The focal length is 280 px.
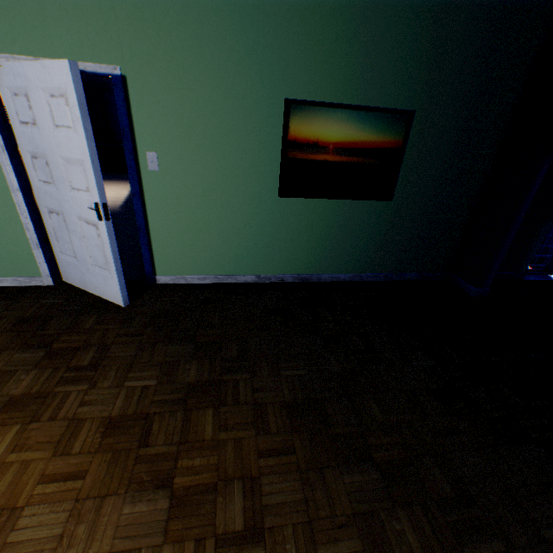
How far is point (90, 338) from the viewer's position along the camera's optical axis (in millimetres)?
2613

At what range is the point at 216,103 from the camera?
276 centimetres

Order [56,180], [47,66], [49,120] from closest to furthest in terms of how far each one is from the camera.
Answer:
[47,66], [49,120], [56,180]

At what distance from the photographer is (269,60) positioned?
266cm

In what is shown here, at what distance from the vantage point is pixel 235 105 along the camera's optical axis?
2.79m

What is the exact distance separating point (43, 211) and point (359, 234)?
372 centimetres

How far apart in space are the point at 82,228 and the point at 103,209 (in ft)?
1.63

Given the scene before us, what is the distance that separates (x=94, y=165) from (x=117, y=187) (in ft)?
22.7

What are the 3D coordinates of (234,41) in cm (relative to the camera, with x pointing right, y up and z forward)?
(-39, 218, 255)

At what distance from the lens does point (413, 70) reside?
9.45 feet

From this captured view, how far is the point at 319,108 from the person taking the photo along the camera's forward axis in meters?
2.91

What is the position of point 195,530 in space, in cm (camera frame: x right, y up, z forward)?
(-42, -131, 143)

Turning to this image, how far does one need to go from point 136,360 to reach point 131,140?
7.08ft

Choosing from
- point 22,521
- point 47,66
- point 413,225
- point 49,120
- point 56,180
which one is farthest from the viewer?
point 413,225

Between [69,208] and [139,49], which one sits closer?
[139,49]

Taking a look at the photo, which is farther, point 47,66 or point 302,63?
point 302,63

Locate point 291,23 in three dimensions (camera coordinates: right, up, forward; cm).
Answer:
(14, 234, 256)

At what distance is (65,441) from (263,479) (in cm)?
129

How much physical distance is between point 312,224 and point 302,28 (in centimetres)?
191

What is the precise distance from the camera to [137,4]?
7.70 ft

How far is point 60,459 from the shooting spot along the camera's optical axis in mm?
1681

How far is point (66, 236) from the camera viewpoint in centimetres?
304

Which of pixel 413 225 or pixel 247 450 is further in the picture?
pixel 413 225
